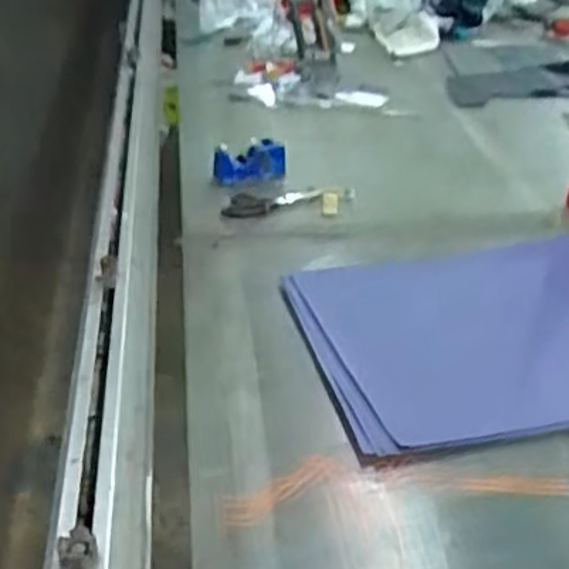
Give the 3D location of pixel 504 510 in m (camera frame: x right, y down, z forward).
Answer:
(0.230, 0.236, 0.847)

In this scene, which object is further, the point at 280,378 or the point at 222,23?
the point at 222,23

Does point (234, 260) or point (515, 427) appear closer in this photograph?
point (515, 427)

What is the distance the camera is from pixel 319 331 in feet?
3.538

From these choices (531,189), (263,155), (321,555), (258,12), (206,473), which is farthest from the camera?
(258,12)

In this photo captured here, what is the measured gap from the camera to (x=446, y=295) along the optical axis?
1140 millimetres

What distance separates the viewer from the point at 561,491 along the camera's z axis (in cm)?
88.2

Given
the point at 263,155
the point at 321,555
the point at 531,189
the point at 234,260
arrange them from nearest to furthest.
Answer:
the point at 321,555 → the point at 234,260 → the point at 263,155 → the point at 531,189

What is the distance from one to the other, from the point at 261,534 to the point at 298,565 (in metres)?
0.052

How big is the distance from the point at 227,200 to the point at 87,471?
0.663 meters

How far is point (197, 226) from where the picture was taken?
4.419ft

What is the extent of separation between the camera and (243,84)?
1.850 metres

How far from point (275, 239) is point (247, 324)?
0.276 metres

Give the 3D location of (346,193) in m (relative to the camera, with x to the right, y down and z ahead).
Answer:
(0.103, -0.150, 1.383)

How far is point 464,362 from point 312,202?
0.433 m

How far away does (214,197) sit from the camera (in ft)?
4.760

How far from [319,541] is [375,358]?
0.311 m

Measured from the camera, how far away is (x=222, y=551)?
2.591 feet

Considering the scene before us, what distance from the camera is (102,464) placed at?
2.773 feet

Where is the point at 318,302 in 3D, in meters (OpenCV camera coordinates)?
(0.047, 0.026, 1.144)

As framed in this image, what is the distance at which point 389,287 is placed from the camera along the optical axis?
3.849 ft

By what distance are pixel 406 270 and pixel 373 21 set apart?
1111 mm

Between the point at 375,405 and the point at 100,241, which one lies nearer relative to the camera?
the point at 375,405
